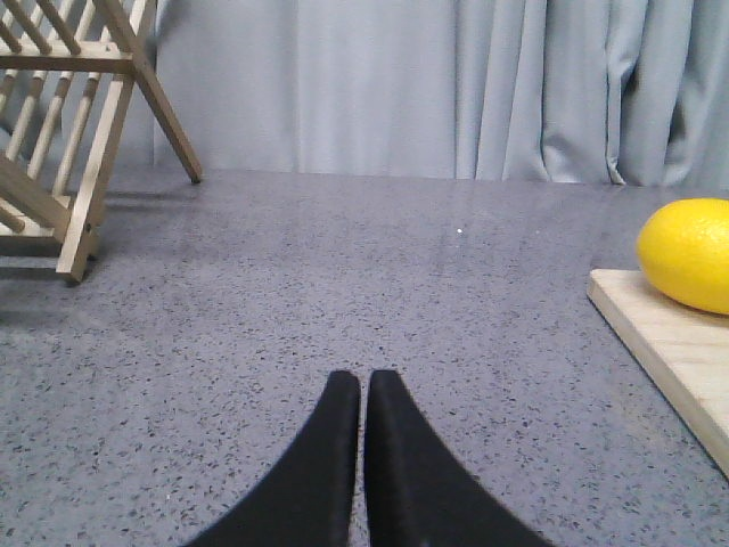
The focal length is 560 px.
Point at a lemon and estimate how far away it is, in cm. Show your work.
Position in the image: (686, 254)
Edge pixels: (682, 199), (682, 303)
Size in pixels = 303 - 199 = 104 px
Physical size ≈ 6.1 cm
Distance = focal length · physical size / size in pixels = 560 · 6.1 / 104 = 32.8 cm
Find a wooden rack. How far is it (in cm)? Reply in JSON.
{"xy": [105, 136], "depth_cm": 42.2}
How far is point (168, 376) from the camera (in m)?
0.289
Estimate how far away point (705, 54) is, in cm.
64.1
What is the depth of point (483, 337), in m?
0.335
